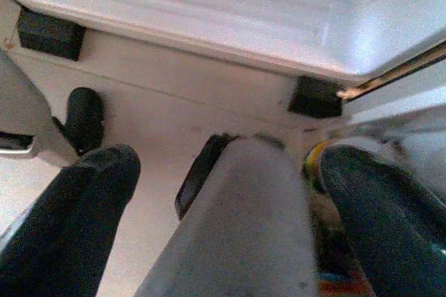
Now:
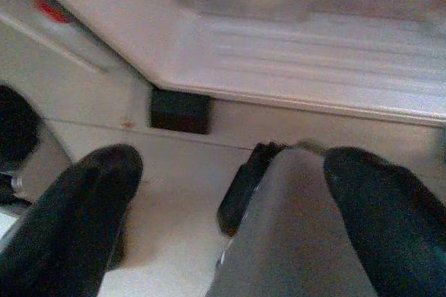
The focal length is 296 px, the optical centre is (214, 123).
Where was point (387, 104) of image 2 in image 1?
[214, 38]
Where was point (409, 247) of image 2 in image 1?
on the gripper
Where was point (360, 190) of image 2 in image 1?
on the gripper
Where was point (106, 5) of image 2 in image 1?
out of view
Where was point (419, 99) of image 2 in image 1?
[243, 35]
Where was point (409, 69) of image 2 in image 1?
[237, 6]
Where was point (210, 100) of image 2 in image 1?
[80, 29]
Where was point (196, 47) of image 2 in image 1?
out of view
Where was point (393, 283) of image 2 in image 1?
on the gripper
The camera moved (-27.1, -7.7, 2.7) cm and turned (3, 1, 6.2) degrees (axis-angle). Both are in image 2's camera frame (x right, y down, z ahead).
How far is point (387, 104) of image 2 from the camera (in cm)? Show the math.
In image 1: (214, 38)
Lens distortion: small
Corrected for the turn = (214, 38) rotated by (-3, -1, -6.2) degrees = (201, 55)
Parallax in x = 201 - 387 = -186 px
Pixels from centre = 201 - 214 = -13 px
Depth = (focal length × move right - pixels from centre × move ahead) / parallax = (296 × (-27.1) - (-13) × 2.7) / (-186) = (-8021.6 - (-35.1)) / (-186) = -7986.5 / (-186) = 42.9 cm
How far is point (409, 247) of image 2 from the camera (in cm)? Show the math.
In image 1: it moves with the camera, so can't triangulate
Depth ≈ 6.3 cm
